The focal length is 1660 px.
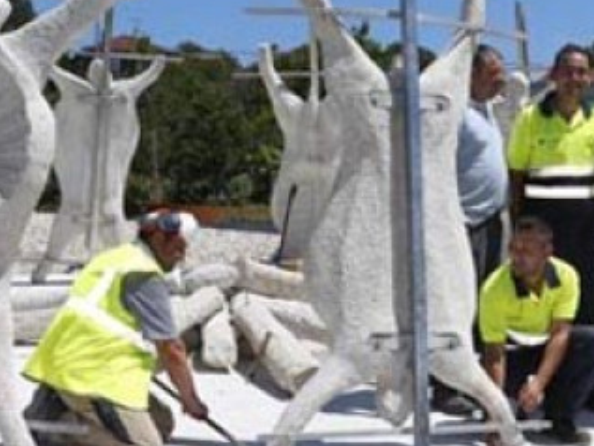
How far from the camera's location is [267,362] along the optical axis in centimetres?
849

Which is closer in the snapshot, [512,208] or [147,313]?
[147,313]

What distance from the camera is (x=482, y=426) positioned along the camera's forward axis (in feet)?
20.6

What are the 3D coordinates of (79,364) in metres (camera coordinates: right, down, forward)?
(-0.81, 0.53, 6.26)

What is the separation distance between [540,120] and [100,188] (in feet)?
20.9

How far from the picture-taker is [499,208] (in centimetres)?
787

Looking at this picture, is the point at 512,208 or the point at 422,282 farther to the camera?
the point at 512,208

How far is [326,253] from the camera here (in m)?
6.36

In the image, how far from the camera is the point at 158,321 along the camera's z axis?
6.26 meters

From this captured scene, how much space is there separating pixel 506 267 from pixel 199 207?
22200mm

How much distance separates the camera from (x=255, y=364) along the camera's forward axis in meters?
8.65

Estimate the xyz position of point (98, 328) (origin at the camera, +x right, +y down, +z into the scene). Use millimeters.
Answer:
(-746, 399, 6278)

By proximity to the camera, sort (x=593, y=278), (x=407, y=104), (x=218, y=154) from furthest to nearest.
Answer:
(x=218, y=154) → (x=593, y=278) → (x=407, y=104)

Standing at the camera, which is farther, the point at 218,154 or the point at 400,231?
the point at 218,154

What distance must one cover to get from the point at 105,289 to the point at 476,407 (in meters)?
1.93

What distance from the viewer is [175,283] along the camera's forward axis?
8.79m

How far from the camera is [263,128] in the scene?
100 feet

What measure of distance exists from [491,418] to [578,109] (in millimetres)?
1528

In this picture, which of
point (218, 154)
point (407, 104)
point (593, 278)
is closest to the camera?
point (407, 104)

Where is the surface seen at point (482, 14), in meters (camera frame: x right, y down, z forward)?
(0.73, -0.82, 6.53)

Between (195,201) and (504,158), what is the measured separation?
22.0 m

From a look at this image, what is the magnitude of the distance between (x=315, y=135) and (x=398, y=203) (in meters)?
5.36

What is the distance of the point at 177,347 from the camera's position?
20.7 ft
